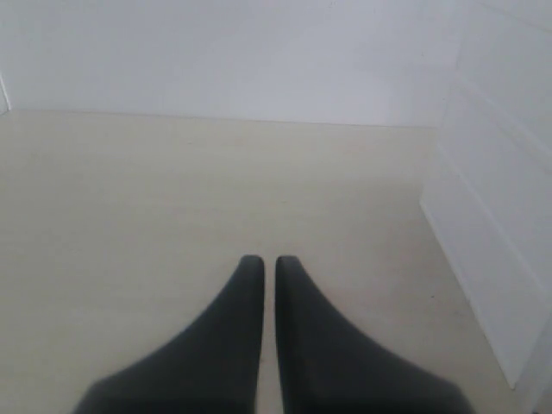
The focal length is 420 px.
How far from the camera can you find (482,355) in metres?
0.24

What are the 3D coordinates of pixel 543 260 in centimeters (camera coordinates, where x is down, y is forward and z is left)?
(3.4, 20.4, -12.8)

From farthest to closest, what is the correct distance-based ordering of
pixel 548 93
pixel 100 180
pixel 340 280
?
pixel 100 180
pixel 340 280
pixel 548 93

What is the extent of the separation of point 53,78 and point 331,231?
391 mm

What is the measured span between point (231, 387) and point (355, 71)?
0.47 m

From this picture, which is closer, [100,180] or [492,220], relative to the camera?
[492,220]

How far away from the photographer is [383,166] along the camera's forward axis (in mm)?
429

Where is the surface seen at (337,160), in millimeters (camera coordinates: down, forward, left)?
(-28, 436, -65)

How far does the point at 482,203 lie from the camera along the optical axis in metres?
0.26

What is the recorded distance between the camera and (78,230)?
1.082 feet

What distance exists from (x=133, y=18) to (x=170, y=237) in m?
0.28

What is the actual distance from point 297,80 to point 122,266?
11.71 inches

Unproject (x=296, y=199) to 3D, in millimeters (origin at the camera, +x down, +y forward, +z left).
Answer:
(10, 371, -19)

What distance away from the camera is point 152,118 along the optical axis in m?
0.52

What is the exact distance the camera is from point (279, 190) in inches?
15.15

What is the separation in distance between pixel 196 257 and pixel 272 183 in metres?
0.12

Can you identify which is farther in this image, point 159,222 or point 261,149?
point 261,149

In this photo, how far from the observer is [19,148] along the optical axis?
44.5cm

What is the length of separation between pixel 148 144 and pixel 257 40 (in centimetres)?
16.6

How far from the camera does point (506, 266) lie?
23.6 centimetres

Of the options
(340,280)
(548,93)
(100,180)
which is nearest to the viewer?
(548,93)

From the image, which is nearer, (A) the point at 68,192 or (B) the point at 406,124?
(A) the point at 68,192

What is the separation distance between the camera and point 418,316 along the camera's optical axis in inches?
10.42
